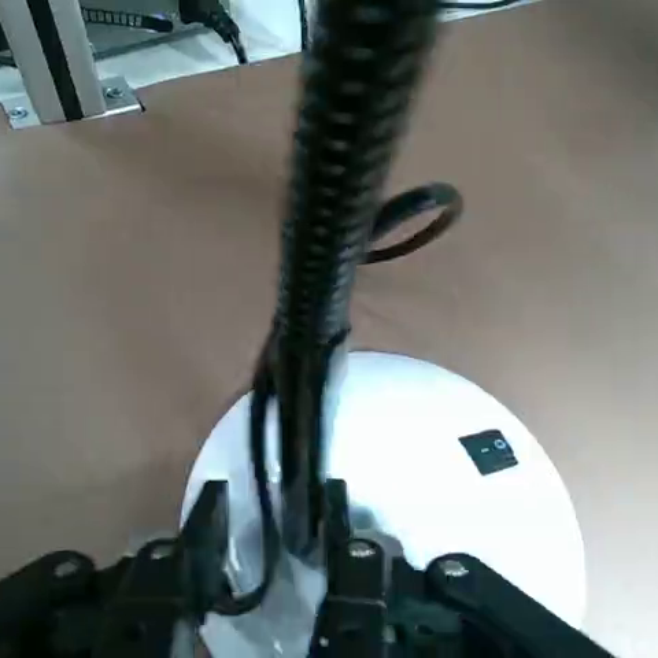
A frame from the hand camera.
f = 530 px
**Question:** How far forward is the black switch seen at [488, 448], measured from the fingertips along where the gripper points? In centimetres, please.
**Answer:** 4.5 cm

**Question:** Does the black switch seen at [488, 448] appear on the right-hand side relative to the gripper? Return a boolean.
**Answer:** true

